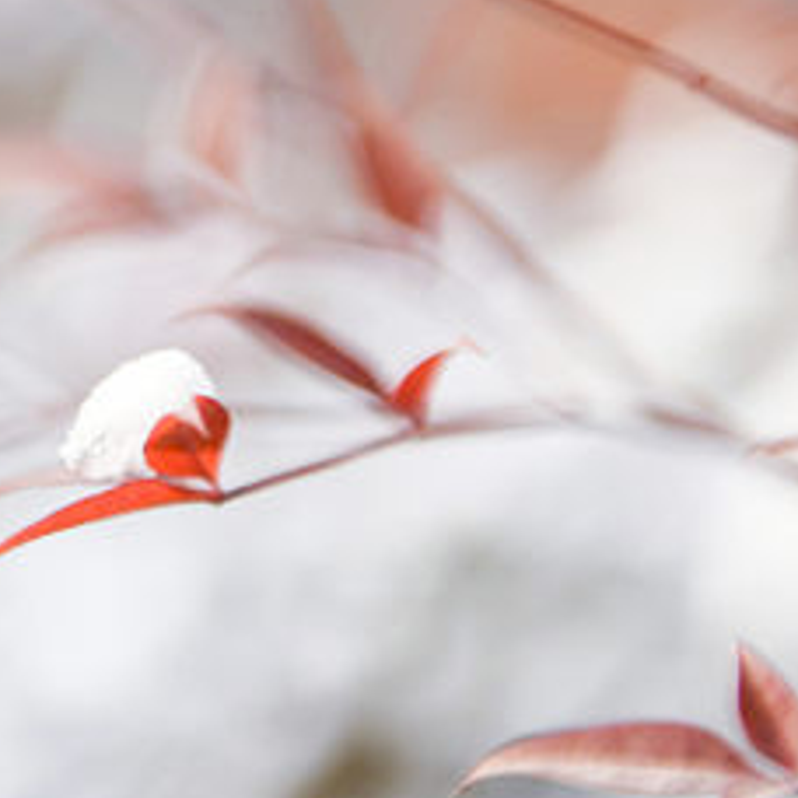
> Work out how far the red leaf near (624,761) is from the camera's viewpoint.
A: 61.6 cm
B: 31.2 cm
B
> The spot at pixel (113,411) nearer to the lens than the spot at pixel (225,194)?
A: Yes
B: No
A
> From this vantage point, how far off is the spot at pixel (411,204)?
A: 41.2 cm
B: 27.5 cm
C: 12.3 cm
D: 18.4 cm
A
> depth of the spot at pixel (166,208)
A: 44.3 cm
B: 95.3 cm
A
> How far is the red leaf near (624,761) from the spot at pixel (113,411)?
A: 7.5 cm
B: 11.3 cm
A
